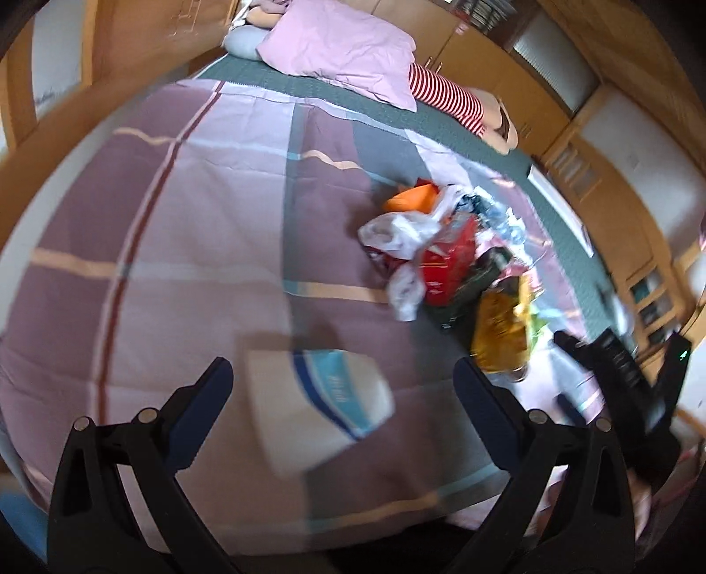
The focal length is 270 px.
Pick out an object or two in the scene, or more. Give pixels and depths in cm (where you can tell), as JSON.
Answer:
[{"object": "blue band", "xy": [318, 402]}, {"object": "pink pillow", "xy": [349, 49]}, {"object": "red-striped soft toy", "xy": [446, 97], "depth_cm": 79.5}]

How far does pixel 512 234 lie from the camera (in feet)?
1.235

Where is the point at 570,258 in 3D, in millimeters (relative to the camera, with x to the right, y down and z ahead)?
(730, -80, 635)

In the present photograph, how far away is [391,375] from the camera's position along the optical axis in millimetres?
223

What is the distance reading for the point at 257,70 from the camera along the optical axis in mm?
494

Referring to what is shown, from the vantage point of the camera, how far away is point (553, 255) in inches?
21.10

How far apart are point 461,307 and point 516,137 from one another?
1.221 metres

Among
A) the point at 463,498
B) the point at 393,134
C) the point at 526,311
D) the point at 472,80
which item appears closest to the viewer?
the point at 463,498

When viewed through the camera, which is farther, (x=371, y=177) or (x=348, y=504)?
(x=371, y=177)

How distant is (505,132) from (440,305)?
1.104m

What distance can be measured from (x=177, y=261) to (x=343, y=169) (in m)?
0.251

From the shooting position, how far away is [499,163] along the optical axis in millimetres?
783

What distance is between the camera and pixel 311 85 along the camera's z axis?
52.5cm

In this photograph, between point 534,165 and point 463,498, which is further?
point 534,165

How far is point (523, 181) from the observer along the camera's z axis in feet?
2.703

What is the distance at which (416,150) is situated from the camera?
19.55 inches

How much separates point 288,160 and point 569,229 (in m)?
1.191

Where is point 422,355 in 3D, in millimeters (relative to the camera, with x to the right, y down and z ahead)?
(77, 68, 246)
